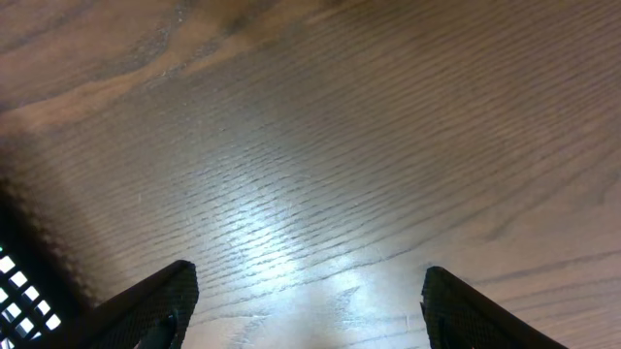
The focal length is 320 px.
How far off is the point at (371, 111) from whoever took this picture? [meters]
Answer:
0.190 m.
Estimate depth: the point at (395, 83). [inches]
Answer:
7.3 in.
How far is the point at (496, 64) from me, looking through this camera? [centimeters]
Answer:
18.3 cm.
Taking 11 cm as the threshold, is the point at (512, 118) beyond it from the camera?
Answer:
Yep.
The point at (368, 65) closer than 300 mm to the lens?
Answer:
Yep.
